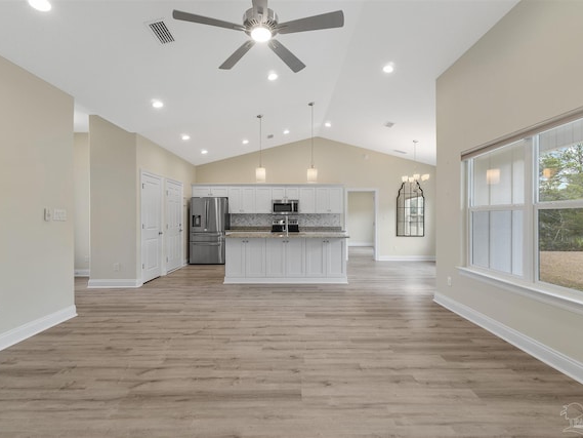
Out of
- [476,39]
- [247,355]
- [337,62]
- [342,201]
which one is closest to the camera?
[247,355]

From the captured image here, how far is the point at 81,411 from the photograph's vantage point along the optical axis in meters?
1.71

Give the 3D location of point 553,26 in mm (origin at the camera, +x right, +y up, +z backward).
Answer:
(2103, 1545, -2195)

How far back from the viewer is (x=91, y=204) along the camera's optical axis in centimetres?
468

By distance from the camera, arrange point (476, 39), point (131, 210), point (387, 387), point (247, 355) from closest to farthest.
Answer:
point (387, 387), point (247, 355), point (476, 39), point (131, 210)

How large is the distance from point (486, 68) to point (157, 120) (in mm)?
4604

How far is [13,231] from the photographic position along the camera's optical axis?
265 centimetres

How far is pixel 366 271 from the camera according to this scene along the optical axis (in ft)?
21.1

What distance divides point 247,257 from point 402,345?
3.17 metres

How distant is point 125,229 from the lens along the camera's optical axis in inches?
186

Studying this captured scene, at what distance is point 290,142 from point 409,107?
3.79 meters

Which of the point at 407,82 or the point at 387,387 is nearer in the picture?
the point at 387,387

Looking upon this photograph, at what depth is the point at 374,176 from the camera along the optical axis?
818 cm

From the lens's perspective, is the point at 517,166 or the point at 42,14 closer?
the point at 42,14

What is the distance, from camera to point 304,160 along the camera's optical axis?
8.14m

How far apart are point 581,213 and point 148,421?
3.45 meters

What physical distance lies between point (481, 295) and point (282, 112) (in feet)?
15.0

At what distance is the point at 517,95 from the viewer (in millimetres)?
2555

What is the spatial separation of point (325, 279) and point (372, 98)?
135 inches

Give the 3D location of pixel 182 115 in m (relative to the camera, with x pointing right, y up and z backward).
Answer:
(-1.83, 1.74, -4.58)

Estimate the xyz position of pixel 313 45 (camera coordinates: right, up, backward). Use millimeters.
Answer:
(272, 2188, -3441)

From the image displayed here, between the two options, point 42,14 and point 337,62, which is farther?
point 337,62

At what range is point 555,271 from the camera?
7.84ft
